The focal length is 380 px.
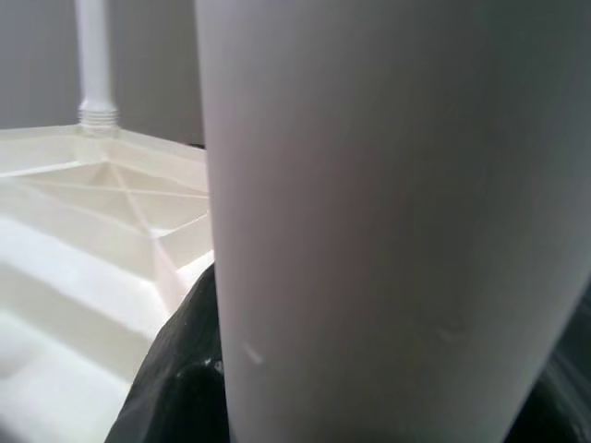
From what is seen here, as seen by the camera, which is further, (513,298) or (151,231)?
(151,231)

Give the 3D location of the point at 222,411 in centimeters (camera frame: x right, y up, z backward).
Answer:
(-1.2, -3.2, -6.1)

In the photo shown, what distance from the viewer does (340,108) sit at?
1.72 inches

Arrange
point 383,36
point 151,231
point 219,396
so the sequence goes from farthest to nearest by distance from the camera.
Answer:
point 151,231 → point 219,396 → point 383,36

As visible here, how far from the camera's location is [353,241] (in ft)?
0.157

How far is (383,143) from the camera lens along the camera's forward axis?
0.043 meters

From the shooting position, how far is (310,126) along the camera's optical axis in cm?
4.5

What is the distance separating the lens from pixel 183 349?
6.0 centimetres

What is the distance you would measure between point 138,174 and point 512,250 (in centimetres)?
35.4

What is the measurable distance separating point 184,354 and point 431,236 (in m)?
0.042

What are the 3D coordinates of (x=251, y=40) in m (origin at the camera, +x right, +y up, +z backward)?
(-0.005, 0.021, -0.045)

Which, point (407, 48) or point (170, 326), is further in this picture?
point (170, 326)

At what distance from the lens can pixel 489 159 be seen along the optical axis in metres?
0.043

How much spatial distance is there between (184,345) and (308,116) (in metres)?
0.042

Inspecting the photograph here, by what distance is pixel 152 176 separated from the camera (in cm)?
35.0

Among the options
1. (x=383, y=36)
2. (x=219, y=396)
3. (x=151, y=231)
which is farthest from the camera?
(x=151, y=231)

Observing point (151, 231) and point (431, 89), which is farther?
point (151, 231)

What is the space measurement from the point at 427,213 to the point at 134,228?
0.764ft

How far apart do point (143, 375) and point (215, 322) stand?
0.014 metres

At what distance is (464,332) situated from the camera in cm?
5.1

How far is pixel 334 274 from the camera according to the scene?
5.0 cm

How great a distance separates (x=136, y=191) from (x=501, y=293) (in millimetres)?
316

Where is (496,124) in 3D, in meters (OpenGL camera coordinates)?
(0.023, 0.010, -0.042)
